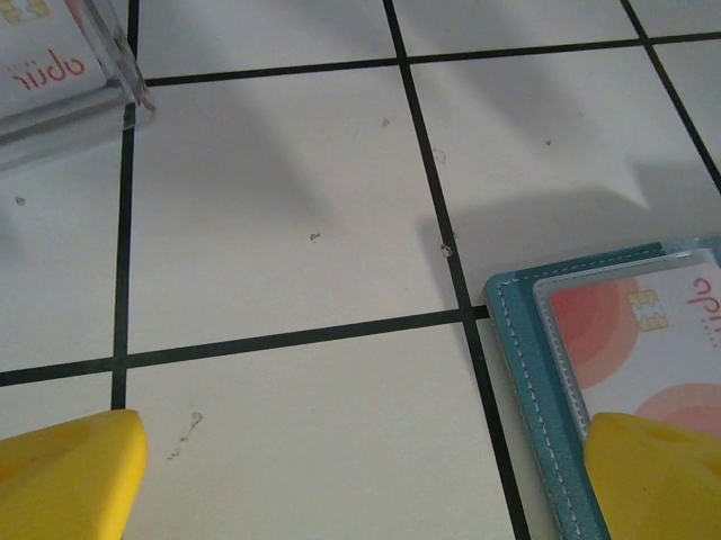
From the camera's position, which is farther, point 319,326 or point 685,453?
point 319,326

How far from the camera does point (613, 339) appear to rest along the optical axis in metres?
0.12

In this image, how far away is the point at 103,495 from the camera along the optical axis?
80 mm

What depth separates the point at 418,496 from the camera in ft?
0.37

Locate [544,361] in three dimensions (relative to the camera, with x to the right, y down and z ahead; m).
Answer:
(0.051, 0.024, 0.121)

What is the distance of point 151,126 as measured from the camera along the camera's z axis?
0.15 meters

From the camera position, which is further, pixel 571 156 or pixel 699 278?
pixel 571 156

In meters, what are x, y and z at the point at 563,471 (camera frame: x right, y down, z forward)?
(0.052, 0.050, 0.112)

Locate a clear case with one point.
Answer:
(56, 80)

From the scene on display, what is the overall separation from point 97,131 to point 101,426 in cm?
10.9

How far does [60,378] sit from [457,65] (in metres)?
0.17

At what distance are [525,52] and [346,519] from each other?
174 mm

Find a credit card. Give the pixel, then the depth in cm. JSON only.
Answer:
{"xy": [642, 327], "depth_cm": 12.4}

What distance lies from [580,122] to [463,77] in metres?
0.05

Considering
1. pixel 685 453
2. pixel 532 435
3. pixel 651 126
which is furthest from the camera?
pixel 651 126

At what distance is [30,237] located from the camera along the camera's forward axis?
0.442ft

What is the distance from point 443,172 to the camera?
150 millimetres

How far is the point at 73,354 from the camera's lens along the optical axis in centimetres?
12.3

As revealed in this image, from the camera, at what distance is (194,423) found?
4.64 inches
